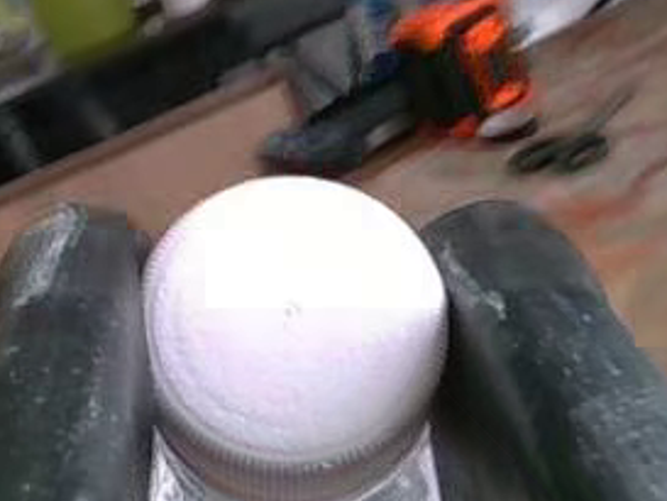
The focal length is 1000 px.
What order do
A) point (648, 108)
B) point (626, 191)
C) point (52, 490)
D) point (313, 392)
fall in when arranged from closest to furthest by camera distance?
1. point (52, 490)
2. point (313, 392)
3. point (626, 191)
4. point (648, 108)

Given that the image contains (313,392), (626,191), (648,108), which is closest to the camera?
(313,392)

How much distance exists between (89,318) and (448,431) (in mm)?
33

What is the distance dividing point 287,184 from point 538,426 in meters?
0.035

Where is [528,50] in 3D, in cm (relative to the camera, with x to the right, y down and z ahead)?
(17.0, -17.8, 88.3)

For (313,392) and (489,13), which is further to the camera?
(489,13)

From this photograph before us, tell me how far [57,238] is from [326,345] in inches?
1.01

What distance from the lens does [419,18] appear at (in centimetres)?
73.2

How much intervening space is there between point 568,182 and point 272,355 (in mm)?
541

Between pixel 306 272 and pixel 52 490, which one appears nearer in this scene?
pixel 52 490

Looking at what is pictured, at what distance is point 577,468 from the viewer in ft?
0.215

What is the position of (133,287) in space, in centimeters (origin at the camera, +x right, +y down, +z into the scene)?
(-1.7, 0.3, 8.4)

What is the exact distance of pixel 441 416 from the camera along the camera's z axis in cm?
9.1

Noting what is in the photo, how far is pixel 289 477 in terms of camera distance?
8.2cm

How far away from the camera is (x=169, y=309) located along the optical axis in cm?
8.4

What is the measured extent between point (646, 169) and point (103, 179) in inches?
25.55

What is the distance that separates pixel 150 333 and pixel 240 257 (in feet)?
0.033

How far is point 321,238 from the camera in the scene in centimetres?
8.7

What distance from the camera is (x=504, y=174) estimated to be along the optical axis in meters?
0.646

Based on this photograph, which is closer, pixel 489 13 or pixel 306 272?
pixel 306 272

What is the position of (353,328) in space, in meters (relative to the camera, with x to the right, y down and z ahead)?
(0.001, 0.006, 0.083)

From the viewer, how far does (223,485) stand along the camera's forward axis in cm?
8.4

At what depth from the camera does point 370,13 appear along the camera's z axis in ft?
3.580
